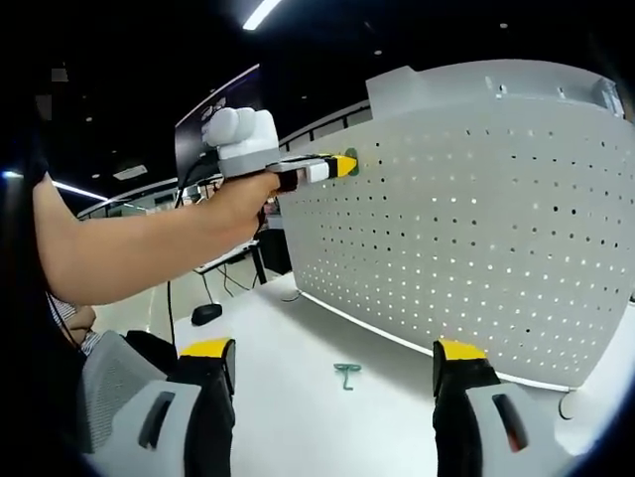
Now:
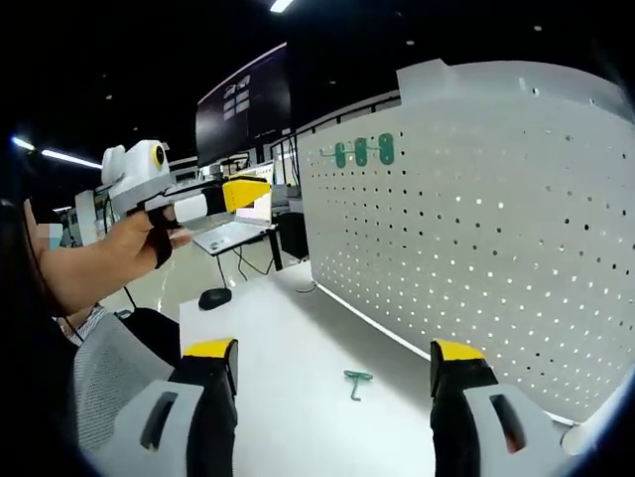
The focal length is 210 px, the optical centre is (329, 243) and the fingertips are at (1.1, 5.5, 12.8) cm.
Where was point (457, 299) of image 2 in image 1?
[443, 291]
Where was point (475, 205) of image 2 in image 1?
[451, 203]
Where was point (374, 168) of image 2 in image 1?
[352, 178]
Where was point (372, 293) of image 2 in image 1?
[354, 294]
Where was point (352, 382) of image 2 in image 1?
[343, 374]
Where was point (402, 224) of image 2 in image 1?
[382, 227]
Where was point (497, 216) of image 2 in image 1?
[474, 211]
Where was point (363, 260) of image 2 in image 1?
[341, 264]
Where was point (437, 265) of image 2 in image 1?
[420, 262]
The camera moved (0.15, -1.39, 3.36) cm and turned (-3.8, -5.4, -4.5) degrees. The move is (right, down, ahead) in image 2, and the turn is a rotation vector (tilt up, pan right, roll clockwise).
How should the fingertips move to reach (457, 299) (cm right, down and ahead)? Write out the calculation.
In image 1: (443, 291)
Lens distortion: too large to triangulate
Depth by eye ≈ 22.5 cm
Right of the camera ≈ 16.3 cm
Down from the camera ≈ 7.1 cm
From the fingertips = (right, down, depth) - fingertips = (16.3, 7.1, 22.5) - (1.1, 5.5, 12.8) = (15.2, 1.6, 9.7) cm
Would the fingertips close on that exact spot? no
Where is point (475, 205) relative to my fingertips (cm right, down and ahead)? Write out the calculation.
In image 1: (451, 203)
Lens distortion: too large to triangulate
Depth by eye ≈ 18.1 cm
Right of the camera ≈ 15.4 cm
Down from the camera ≈ -4.1 cm
From the fingertips = (right, down, depth) - fingertips = (15.4, -4.1, 18.1) - (1.1, 5.5, 12.8) = (14.3, -9.6, 5.3) cm
Would the fingertips close on that exact spot? no
